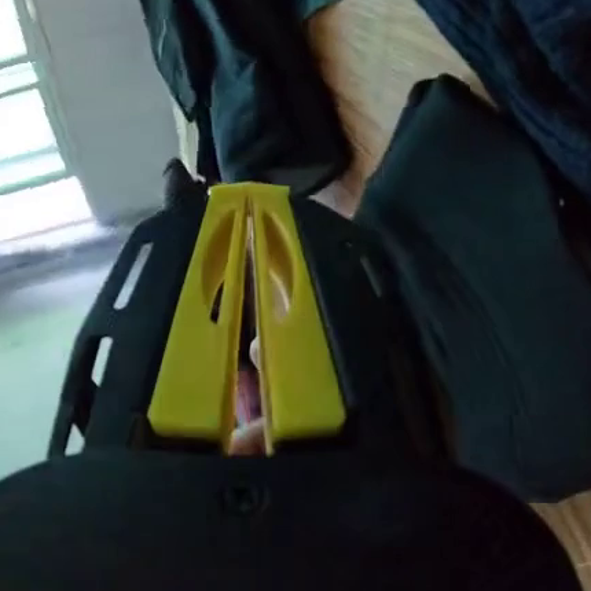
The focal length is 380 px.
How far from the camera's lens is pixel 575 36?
107 millimetres

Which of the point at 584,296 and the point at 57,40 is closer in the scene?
the point at 584,296

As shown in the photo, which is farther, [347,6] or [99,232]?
[99,232]

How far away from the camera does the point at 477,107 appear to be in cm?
20.7

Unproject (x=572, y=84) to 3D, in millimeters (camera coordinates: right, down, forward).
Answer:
(125, -82, 126)

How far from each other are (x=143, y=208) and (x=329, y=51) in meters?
2.965

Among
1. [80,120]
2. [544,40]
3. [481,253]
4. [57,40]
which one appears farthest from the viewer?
[80,120]

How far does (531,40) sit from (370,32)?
0.671ft

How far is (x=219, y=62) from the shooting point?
0.485 metres

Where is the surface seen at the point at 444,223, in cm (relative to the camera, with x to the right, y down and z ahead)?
(10.3, -4.6, 25.1)

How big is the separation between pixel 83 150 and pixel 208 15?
256.9cm

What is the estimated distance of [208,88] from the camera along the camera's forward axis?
54.1 cm

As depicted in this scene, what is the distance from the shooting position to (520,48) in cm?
14.5

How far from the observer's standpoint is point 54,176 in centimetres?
253.3

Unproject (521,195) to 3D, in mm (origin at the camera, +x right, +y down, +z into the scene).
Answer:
(128, -49, 190)

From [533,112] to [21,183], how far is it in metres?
3.320

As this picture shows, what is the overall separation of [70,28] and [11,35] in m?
0.427

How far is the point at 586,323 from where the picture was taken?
174mm

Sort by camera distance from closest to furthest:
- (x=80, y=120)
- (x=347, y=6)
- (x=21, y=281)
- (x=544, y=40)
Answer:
1. (x=544, y=40)
2. (x=347, y=6)
3. (x=80, y=120)
4. (x=21, y=281)

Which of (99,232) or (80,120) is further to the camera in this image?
(99,232)

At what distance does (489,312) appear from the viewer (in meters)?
0.245

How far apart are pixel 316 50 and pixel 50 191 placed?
306.2 cm

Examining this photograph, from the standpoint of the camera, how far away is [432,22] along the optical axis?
22.6 cm
